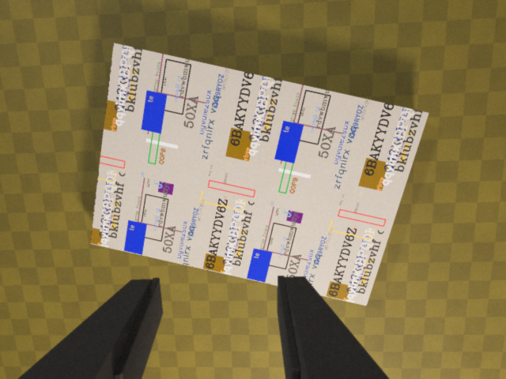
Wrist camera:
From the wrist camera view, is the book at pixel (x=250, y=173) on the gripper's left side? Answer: no
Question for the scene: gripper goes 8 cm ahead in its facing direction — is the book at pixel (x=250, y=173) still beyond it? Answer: yes
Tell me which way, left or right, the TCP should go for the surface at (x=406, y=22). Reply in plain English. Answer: For alignment with the surface at (x=406, y=22), the direction of travel is right.
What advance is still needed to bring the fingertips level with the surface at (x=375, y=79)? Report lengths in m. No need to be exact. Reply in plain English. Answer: The fingertips would draw level with the surface at (x=375, y=79) after a forward move of 0.16 m.
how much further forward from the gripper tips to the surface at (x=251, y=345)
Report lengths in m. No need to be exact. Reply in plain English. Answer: In the pointing direction, the distance still to close between the jaws and the surface at (x=251, y=345) is 0.14 m.
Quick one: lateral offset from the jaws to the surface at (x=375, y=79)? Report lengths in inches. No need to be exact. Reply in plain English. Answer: I need to move sideways to line up with the surface at (x=375, y=79), and the move is 4 in right.
